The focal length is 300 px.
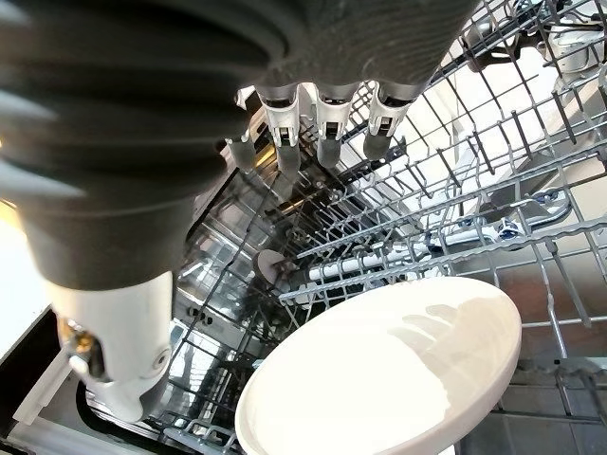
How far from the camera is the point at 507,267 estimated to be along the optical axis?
10.71 inches

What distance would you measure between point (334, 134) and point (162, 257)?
13.1cm

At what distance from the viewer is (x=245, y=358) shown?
1.204 feet

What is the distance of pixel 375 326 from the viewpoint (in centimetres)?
27.0

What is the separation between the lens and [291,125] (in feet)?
0.541

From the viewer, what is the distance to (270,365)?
0.273 m

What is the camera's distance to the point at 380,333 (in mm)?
261

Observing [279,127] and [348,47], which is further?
[279,127]

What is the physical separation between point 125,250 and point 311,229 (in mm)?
465

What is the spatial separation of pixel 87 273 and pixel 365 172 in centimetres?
50.2

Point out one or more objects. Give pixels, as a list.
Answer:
- coated wire rack (493, 199)

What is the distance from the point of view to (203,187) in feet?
0.219

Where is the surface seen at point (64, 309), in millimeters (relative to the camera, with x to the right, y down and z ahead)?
(-51, 15, 68)

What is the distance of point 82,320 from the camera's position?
68 millimetres

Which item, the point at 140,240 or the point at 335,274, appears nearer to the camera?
the point at 140,240

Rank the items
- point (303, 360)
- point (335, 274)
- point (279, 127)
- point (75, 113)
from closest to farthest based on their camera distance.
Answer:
point (75, 113)
point (279, 127)
point (303, 360)
point (335, 274)

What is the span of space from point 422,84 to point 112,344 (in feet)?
0.383

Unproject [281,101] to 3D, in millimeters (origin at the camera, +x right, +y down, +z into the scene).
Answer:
(-3, -63, 134)
